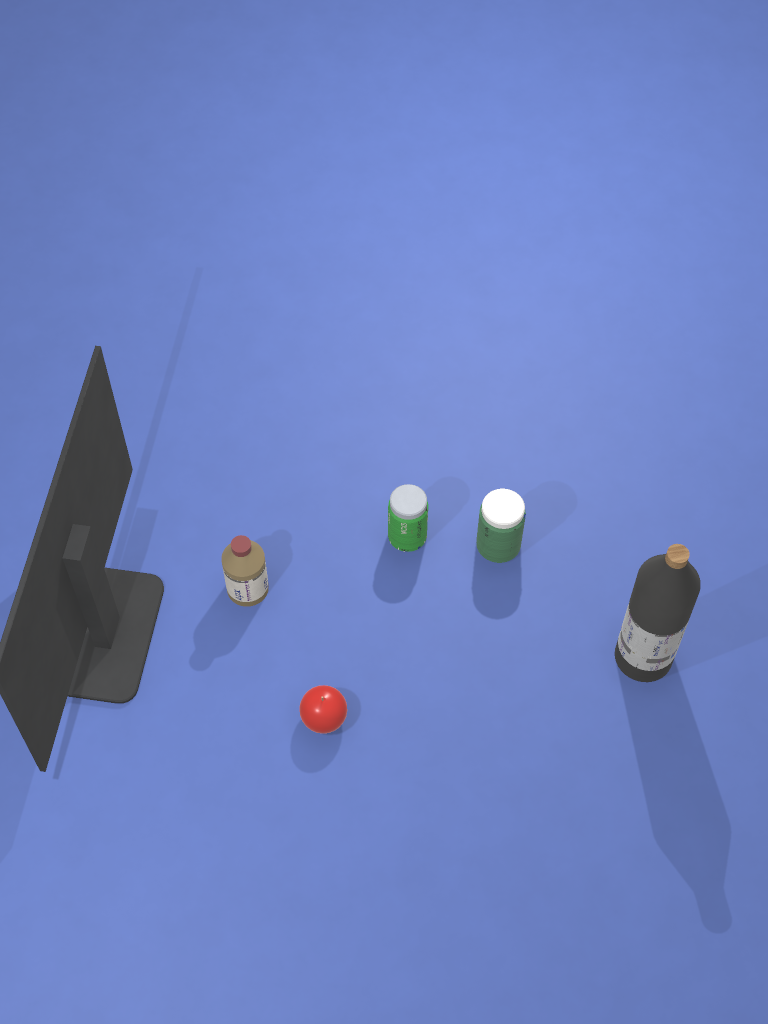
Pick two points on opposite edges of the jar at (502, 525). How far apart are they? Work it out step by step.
Physical size ~ 7.0 cm
Opposite edges: (478, 523), (523, 528)
Size in pixels = sqrt((523 - 478)**2 + (528 - 523)**2) = 45 px
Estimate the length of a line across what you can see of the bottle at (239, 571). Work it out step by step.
Physical size ~ 6.1 cm
Opposite edges: (224, 574), (265, 567)
Size in pixels = sqrt((265 - 224)**2 + (574 - 567)**2) = 42 px
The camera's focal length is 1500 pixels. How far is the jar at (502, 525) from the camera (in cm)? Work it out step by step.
Depth = focal length * physical size / size in pixels = 1500 * 7.0 / 45 = 233.3 cm
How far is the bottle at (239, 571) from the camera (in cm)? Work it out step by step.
Depth = focal length * physical size / size in pixels = 1500 * 6.1 / 42 = 217.9 cm
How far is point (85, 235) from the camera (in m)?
2.706
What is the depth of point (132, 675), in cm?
223.8
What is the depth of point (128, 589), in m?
2.314
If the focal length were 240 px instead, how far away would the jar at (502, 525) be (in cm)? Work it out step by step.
Depth = focal length * physical size / size in pixels = 240 * 7.0 / 45 = 37.3 cm
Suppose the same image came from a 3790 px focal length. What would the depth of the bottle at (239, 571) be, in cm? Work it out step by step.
Depth = focal length * physical size / size in pixels = 3790 * 6.1 / 42 = 550.5 cm
